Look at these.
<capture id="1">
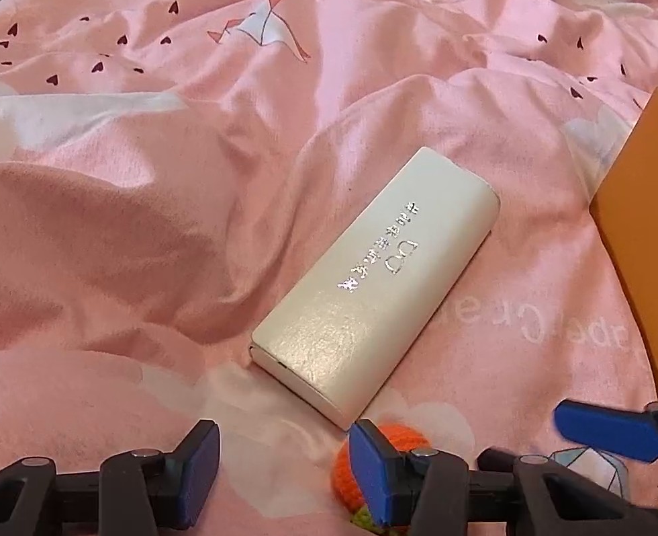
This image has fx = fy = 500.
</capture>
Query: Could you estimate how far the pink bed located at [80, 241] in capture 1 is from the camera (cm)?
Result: 19.0 centimeters
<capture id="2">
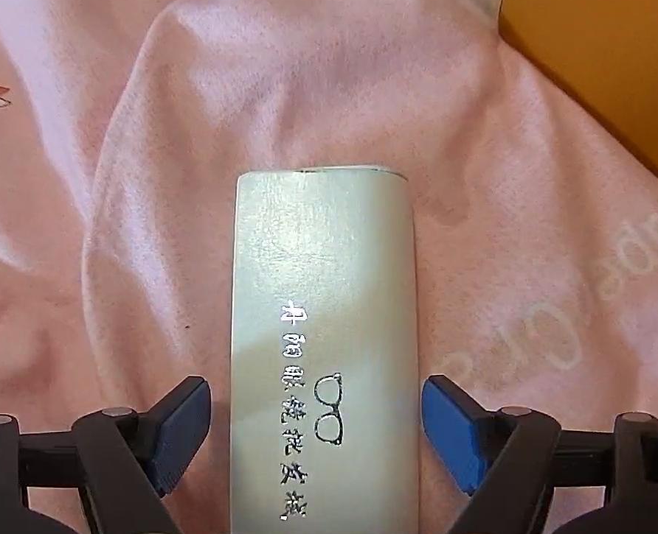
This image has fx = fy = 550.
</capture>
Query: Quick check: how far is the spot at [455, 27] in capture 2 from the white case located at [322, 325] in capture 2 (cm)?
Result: 14.0 centimeters
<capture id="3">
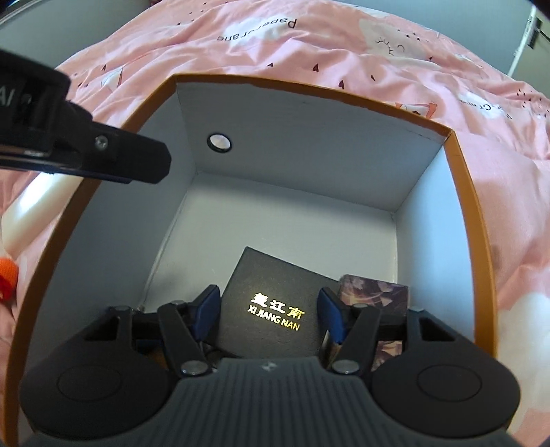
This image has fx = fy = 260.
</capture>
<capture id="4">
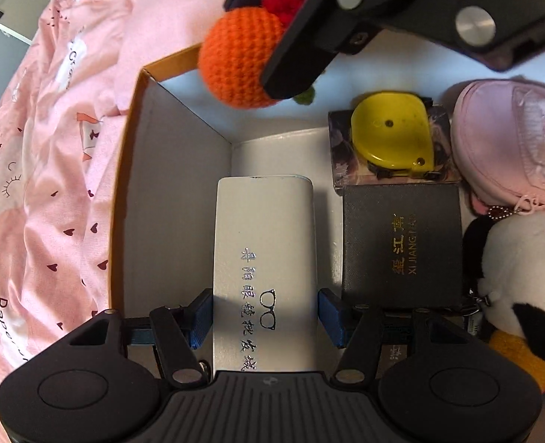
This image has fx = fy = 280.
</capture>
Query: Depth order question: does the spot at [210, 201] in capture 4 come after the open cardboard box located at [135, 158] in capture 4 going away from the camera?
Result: Yes
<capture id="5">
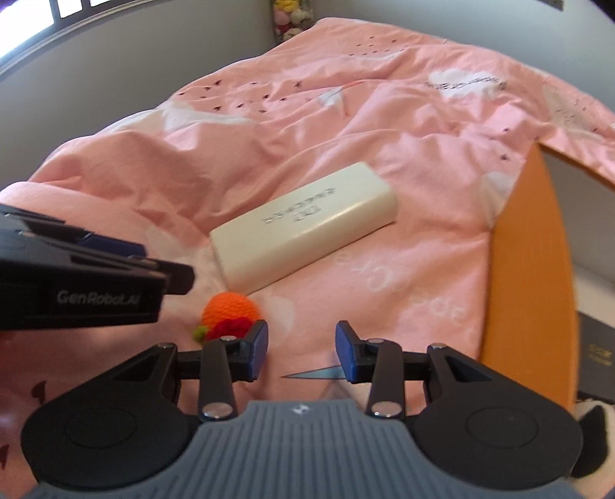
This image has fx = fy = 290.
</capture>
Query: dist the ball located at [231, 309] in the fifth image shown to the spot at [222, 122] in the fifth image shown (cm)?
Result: 20.9 centimeters
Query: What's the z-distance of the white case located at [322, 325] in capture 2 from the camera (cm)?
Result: 16.4 centimeters
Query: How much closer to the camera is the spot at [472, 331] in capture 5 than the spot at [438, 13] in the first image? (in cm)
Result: 28.3 centimeters
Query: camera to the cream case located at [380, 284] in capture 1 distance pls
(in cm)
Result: 23.6 centimeters
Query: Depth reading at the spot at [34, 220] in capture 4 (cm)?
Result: 24.6 centimeters
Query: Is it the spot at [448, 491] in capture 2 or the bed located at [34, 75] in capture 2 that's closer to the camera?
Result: The spot at [448, 491] in capture 2
